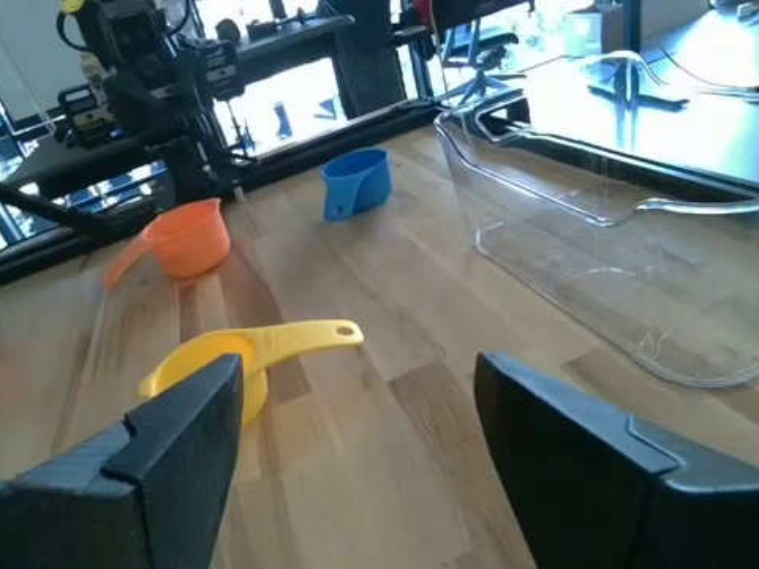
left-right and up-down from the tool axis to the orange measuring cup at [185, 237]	14.2 cm to the left and 7.9 cm down
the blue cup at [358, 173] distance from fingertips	42.9 cm
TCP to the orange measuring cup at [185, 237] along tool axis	40.0 cm
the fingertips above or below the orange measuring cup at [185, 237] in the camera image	below
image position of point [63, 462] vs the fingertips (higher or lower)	lower
